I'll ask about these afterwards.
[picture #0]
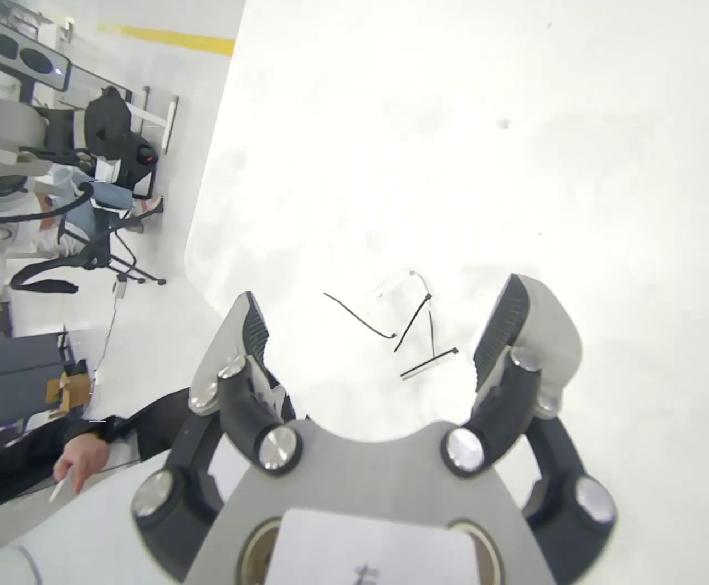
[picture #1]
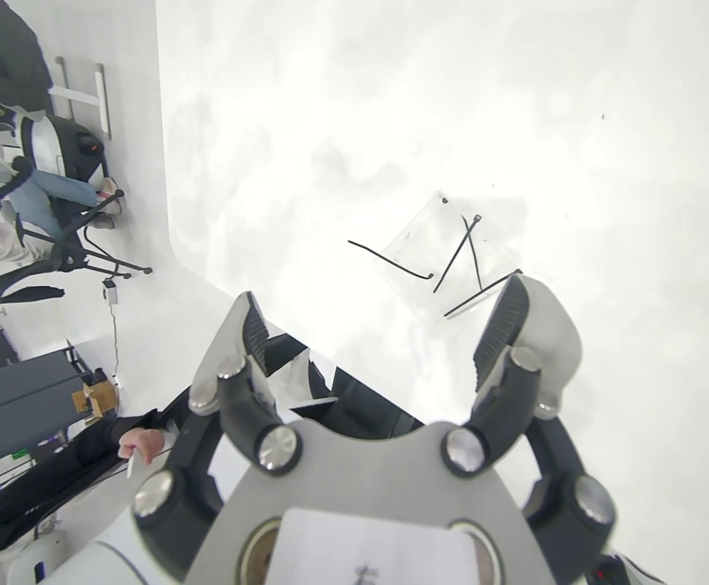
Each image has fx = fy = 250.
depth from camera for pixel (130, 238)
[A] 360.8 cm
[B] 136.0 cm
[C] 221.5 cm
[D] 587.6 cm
[C]
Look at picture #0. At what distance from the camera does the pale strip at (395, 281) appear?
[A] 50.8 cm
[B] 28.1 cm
[B]
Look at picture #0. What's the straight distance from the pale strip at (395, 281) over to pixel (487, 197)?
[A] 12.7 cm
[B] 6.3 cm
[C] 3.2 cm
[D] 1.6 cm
[A]
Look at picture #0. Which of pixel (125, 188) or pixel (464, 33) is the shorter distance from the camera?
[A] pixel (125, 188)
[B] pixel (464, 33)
[B]
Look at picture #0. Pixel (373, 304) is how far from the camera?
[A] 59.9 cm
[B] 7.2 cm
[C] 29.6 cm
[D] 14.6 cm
[C]
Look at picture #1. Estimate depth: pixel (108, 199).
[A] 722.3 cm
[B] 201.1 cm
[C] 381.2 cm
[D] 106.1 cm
[B]
